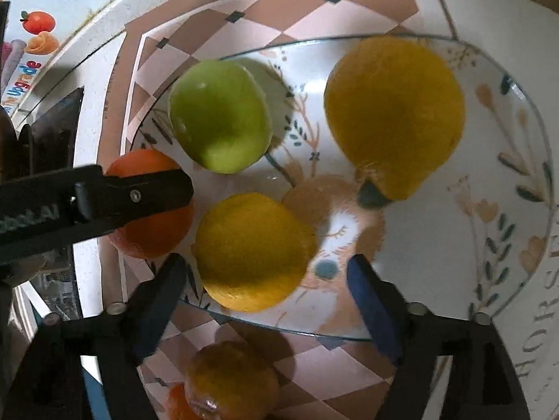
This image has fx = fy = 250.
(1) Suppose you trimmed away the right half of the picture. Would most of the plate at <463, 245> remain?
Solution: no
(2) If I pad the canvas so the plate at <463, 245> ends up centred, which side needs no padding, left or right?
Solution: left
